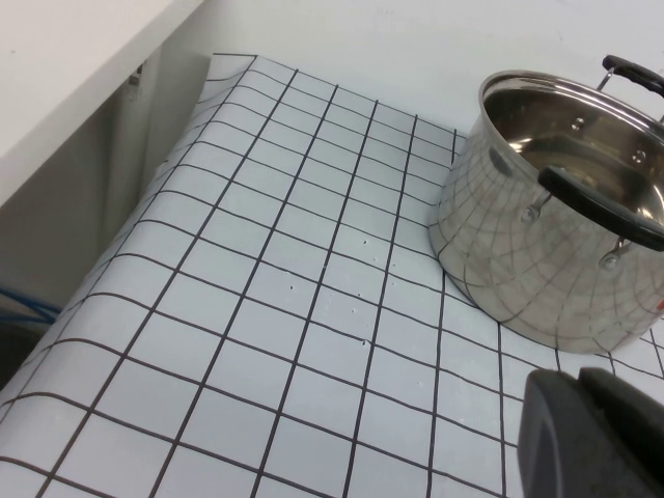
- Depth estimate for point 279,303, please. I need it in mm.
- Its depth is about 452 mm.
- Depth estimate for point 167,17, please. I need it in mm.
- Depth: 594 mm.
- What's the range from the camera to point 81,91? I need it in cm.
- Estimated at 46.1 cm.
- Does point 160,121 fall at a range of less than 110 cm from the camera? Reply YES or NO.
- YES
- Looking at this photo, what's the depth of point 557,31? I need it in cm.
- Point 557,31 sits about 66.9 cm away.
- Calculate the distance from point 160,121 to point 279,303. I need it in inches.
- About 15.3 in apart.
